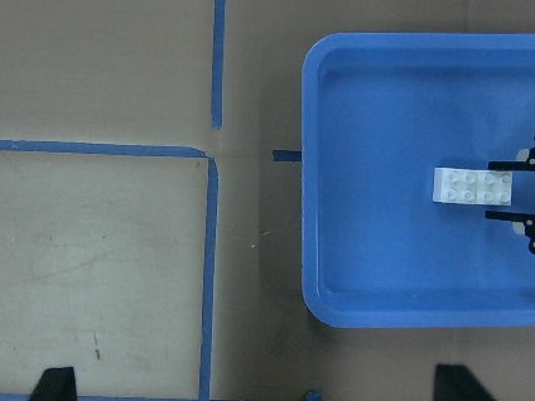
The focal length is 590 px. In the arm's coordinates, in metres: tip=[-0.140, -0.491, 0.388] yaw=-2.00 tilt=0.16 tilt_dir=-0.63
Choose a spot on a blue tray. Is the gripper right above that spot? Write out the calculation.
Blue tray: pixel (399, 106)
Going straight down, the gripper lands at: (217, 240)
Error right in the picture ≈ 0.176 m
Error up in the picture ≈ 0.125 m
Picture right, in the arm's axes = (cos(yaw), sin(yaw)) = (cos(-2.00), sin(-2.00)) = (-0.416, -0.909)
Picture up, in the arm's axes = (-sin(yaw), cos(yaw)) = (0.909, -0.416)
Move = error right × picture right + error up × picture up = 0.176 × (-0.416, -0.909) + 0.125 × (0.909, -0.416) = (0.040, -0.212) m
Goal = tip + move = (-0.140, -0.491) + (0.040, -0.212) = (-0.100, -0.703) m
Distance to move = √(0.040² + (-0.212)²) = 0.216 m
Lined up (within 0.02 m)? 0.216 ≥ 0.02, so no
